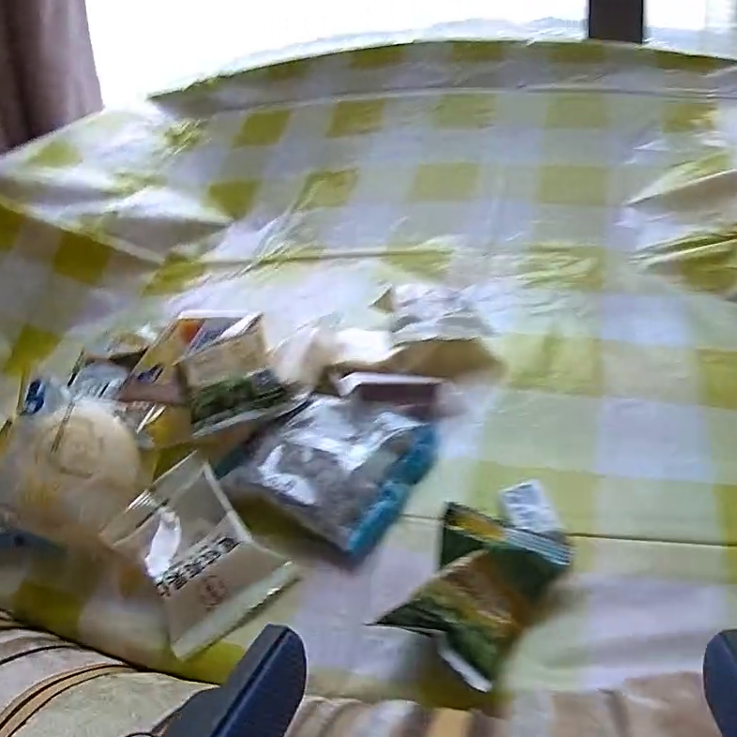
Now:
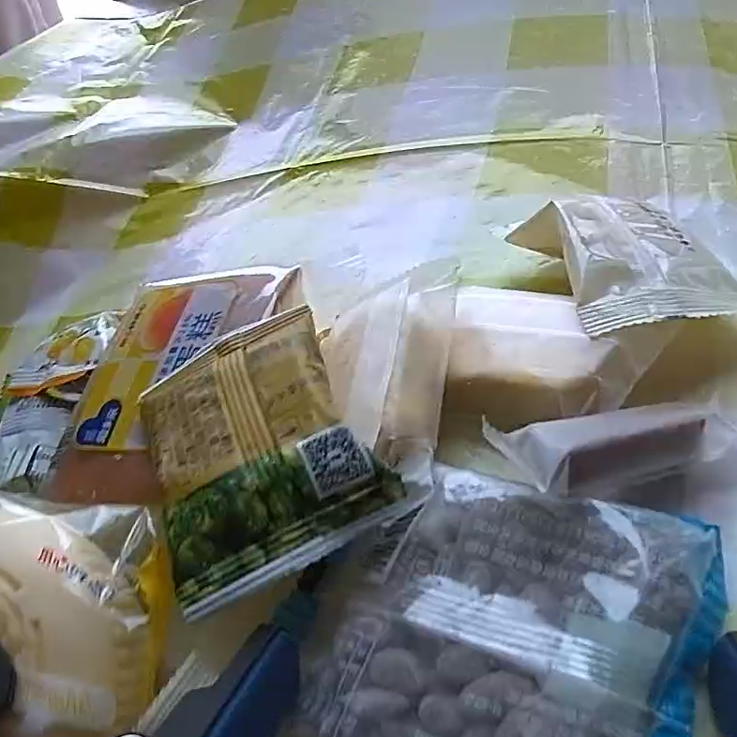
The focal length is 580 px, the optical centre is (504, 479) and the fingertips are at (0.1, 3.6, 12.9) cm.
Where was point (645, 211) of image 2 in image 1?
[447, 291]
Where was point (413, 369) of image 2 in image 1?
[309, 357]
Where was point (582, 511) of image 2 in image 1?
[371, 411]
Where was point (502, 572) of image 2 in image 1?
[331, 430]
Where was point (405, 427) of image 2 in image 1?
[301, 378]
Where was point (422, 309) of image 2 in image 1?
[318, 334]
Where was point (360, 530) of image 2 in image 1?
[273, 410]
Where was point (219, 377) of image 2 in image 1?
[218, 351]
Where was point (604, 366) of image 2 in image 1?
[393, 357]
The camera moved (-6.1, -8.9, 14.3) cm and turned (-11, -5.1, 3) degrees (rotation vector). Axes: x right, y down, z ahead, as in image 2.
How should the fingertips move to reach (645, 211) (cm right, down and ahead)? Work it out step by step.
Match in image 1: (447, 291)
Lens distortion: too large to triangulate
Estimated depth ≈ 17.1 cm
Right of the camera ≈ 4.6 cm
Down from the camera ≈ -8.8 cm
Offset = (right, down, depth) - fingertips = (4.6, -8.8, 17.1) - (0.1, 3.6, 12.9) = (4.5, -12.4, 4.2) cm
Between the fingers? no
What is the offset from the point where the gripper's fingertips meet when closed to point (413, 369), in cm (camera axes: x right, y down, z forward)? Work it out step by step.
Match in image 1: (309, 357)
Lens distortion: too large to triangulate
Estimated depth ≈ 14.1 cm
Right of the camera = (x - centre x) · depth / focal length = (413 - 504) · 14.1 / 580 = -2.2 cm
Down from the camera = (y - centre y) · depth / focal length = (369 - 479) · 14.1 / 580 = -2.7 cm
Offset = (right, down, depth) - fingertips = (-2.2, -2.7, 14.1) - (0.1, 3.6, 12.9) = (-2.3, -6.3, 1.2) cm
Between the fingers? no
